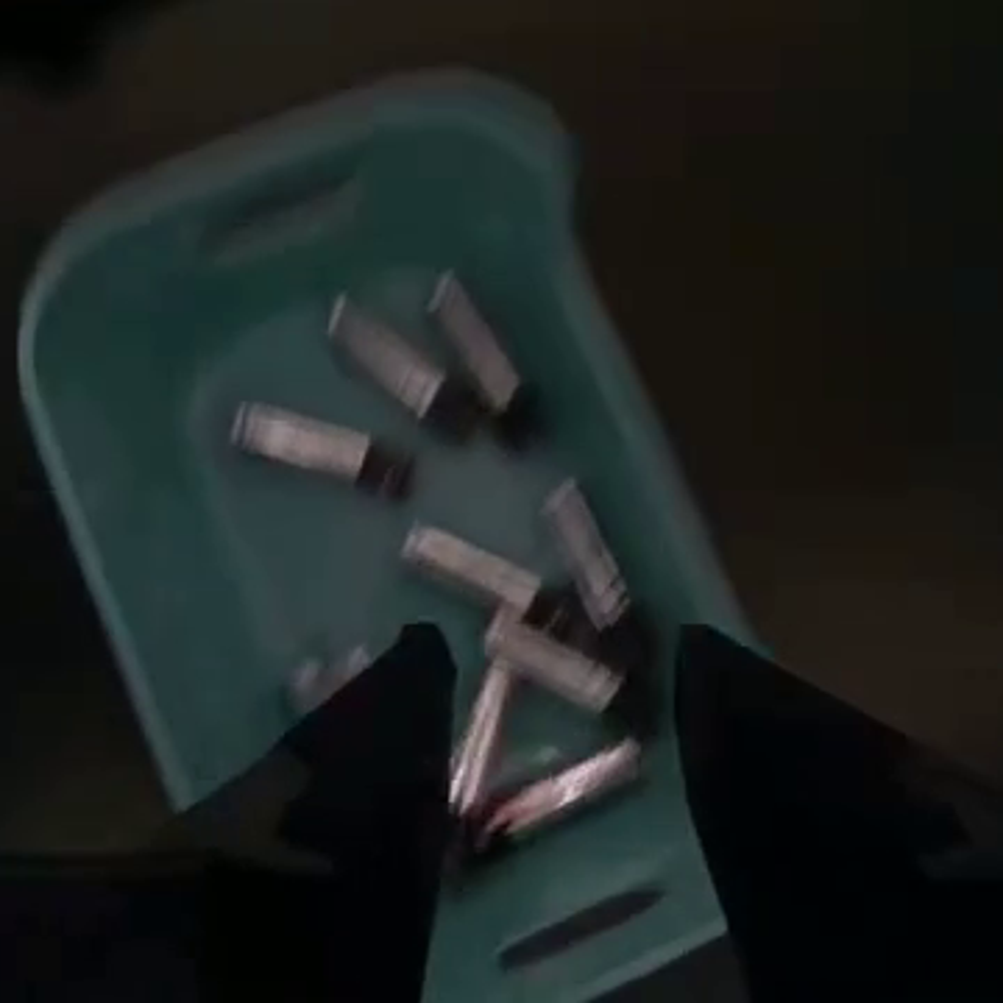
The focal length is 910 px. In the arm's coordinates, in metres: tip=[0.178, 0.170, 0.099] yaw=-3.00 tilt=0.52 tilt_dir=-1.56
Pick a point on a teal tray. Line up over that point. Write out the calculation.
Teal tray: at (143, 419)
Spot straight below the gripper: (488, 664)
Gap right in the image ≈ -0.075 m
Gap up in the image ≈ 0.052 m
Image right, in the arm's axes = (cos(yaw), sin(yaw)) = (cos(-3.00), sin(-3.00)) = (-0.990, -0.141)
Image up, in the arm's axes = (-sin(yaw), cos(yaw)) = (0.141, -0.990)
Move = gap right × image right + gap up × image up = -0.075 × (-0.990, -0.141) + 0.052 × (0.141, -0.990) = (0.082, -0.041) m
Goal = tip + move = (0.178, 0.170) + (0.082, -0.041) = (0.260, 0.129) m
Length of the move = √(0.082² + (-0.041)²) = 0.092 m
Lined up already (within 0.02 m)? 0.092 ≥ 0.02, so no
